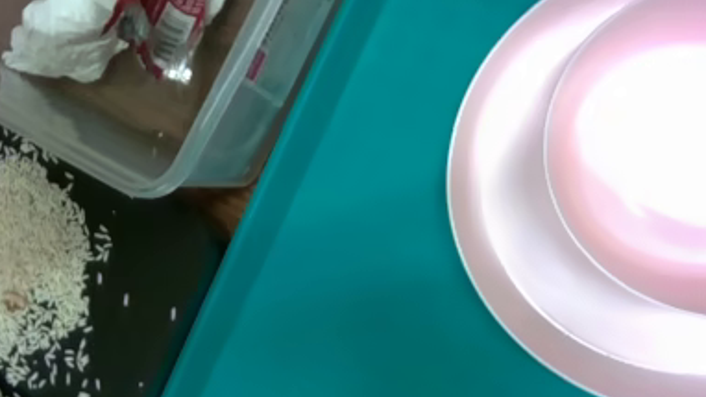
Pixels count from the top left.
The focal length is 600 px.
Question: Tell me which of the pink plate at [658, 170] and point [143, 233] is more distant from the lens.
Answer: Between the pink plate at [658, 170] and point [143, 233], the greater distance from the camera belongs to point [143, 233].

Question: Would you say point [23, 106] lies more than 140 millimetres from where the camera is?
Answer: yep

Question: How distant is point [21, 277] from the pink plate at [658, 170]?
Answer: The distance of the pink plate at [658, 170] from point [21, 277] is about 337 millimetres.

